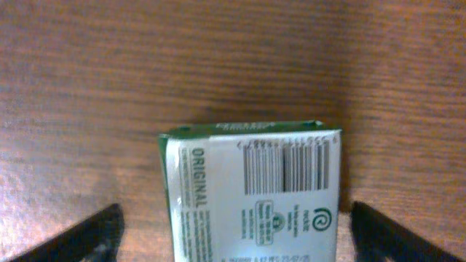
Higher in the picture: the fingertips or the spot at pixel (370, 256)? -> the fingertips
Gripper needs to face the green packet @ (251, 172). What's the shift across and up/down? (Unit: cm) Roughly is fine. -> right 1 centimeter; up 3 centimeters
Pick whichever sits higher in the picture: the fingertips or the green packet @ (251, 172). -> the green packet @ (251, 172)
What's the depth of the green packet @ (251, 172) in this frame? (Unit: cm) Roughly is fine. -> about 7 centimeters
